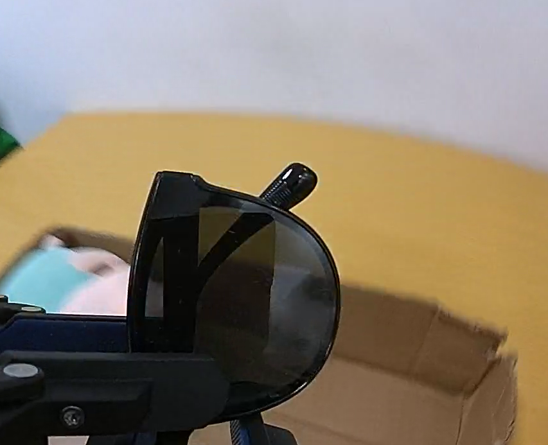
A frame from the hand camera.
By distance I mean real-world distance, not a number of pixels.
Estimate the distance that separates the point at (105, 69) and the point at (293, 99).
approximately 42.9 centimetres

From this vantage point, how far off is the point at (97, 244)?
approximately 35.0 centimetres

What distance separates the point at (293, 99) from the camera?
approximately 71.9 centimetres

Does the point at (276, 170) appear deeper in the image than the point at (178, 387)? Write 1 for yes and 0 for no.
1

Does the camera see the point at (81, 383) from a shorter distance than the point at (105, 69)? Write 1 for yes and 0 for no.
1

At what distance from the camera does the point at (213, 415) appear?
approximately 8.0 centimetres

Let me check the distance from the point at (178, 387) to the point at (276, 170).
approximately 51.7 centimetres

